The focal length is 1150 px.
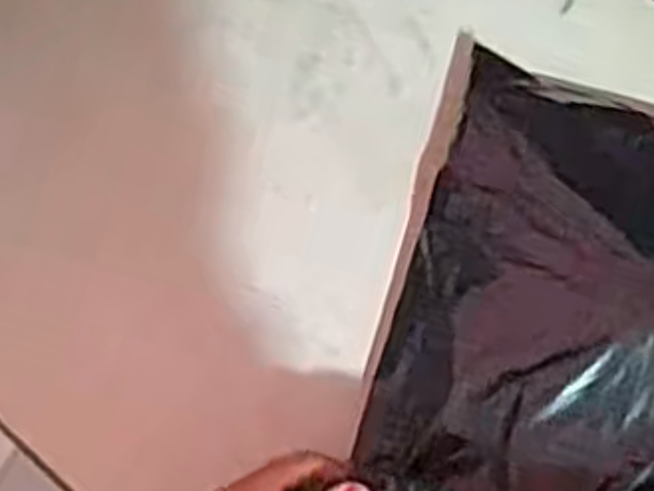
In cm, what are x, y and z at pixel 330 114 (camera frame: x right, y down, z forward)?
(0.4, -7.9, 71.1)

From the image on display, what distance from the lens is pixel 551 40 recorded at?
0.706 meters

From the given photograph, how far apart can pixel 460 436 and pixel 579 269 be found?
0.108 metres

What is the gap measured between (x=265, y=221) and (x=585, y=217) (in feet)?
0.636

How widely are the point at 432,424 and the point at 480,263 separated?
90 millimetres

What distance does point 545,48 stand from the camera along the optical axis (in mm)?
704

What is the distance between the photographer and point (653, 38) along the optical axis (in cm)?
68.5

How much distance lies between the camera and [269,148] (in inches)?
27.75

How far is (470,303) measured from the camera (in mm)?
617

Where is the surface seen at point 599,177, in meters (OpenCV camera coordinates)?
(0.144, -0.036, 0.600)

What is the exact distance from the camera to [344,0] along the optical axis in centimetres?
73.0

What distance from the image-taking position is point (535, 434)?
1.905 ft

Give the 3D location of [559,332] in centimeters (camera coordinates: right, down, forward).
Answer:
(12.0, 4.5, 58.7)

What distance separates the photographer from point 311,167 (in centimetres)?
70.2

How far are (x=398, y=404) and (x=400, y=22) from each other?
0.246m

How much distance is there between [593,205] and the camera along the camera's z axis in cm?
59.8
